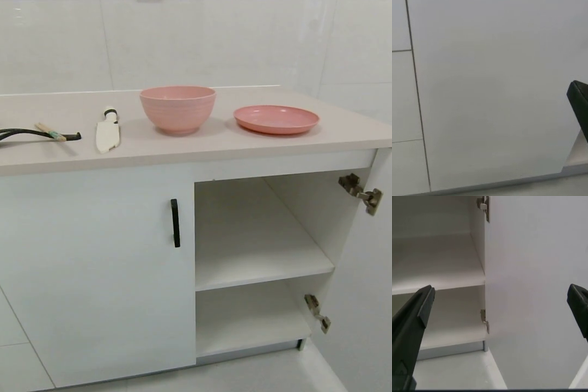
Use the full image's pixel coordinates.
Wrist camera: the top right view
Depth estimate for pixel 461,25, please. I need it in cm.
about 39.4 centimetres
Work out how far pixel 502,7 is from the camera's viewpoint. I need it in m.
about 0.395 metres
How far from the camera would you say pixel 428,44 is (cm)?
about 39.7 centimetres
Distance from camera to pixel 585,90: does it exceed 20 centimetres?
no
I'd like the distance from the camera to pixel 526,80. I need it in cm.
about 49.6 centimetres
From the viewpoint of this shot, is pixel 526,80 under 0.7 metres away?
yes
